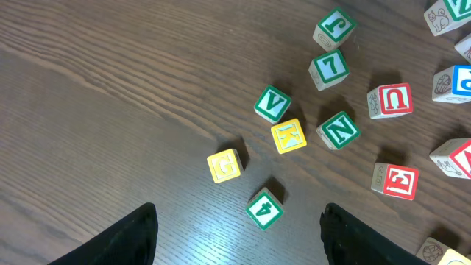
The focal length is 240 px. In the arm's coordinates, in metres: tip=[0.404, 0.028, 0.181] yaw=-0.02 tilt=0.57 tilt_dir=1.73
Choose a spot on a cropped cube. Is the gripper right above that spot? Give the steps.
Cropped cube: pixel (390, 98)
Where the gripper would land: (255, 178)
Offset right in the picture ≈ 0.138 m
Offset up in the picture ≈ 0.085 m
Picture right, in the arm's axes = (cos(yaw), sin(yaw)) = (cos(-0.02), sin(-0.02)) = (1.000, -0.020)
Picture up, in the arm's axes = (-sin(yaw), cos(yaw)) = (0.020, 1.000)
Move = offset right · picture right + offset up · picture up = 0.138 · (1.000, -0.020) + 0.085 · (0.020, 1.000) = (0.140, 0.082) m
New position = tip + move = (0.404, 0.028) + (0.140, 0.082) = (0.544, 0.110) m
Distance to move = √(0.140² + 0.082²) = 0.162 m
Lined up (within 0.02 m)? 0.162 ≥ 0.02, so no
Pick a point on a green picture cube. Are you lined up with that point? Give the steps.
Green picture cube: pixel (274, 102)
Where the gripper would land: (255, 178)
Offset right in the picture ≈ 0.022 m
Offset up in the picture ≈ 0.082 m
Picture right, in the arm's axes = (cos(yaw), sin(yaw)) = (cos(-0.02), sin(-0.02)) = (1.000, -0.020)
Picture up, in the arm's axes = (-sin(yaw), cos(yaw)) = (0.020, 1.000)
Move = offset right · picture right + offset up · picture up = 0.022 · (1.000, -0.020) + 0.082 · (0.020, 1.000) = (0.024, 0.082) m
New position = tip + move = (0.404, 0.028) + (0.024, 0.082) = (0.428, 0.110) m
Distance to move = √(0.024² + 0.082²) = 0.085 m
Lined up (within 0.02 m)? 0.085 ≥ 0.02, so no
